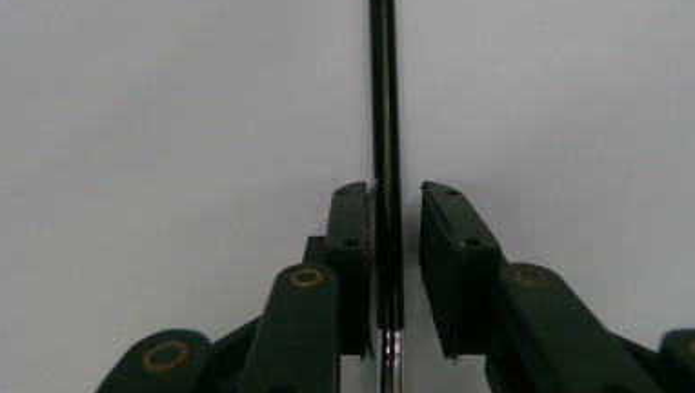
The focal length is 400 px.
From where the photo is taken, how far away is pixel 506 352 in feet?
0.211

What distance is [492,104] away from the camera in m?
0.114

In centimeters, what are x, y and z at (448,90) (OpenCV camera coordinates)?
(2.9, -3.1, 11.4)

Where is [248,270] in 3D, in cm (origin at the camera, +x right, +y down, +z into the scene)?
(-2.9, 2.1, 11.4)

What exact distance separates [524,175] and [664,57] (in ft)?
0.176

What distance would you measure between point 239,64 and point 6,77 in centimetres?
7.2

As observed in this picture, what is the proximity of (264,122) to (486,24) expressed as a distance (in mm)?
72

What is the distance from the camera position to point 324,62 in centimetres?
11.7

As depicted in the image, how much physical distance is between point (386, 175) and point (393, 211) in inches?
0.46

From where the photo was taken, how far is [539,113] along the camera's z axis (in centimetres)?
11.3

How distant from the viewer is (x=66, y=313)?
0.116 metres

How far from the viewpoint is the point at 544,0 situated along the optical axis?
0.375 feet

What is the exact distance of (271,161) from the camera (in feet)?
0.380

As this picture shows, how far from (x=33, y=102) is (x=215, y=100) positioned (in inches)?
2.23

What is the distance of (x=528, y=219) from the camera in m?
0.111

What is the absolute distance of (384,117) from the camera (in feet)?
0.366

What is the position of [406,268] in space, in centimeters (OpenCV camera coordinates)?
(1.4, 1.8, 9.7)

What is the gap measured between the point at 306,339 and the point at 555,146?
94mm
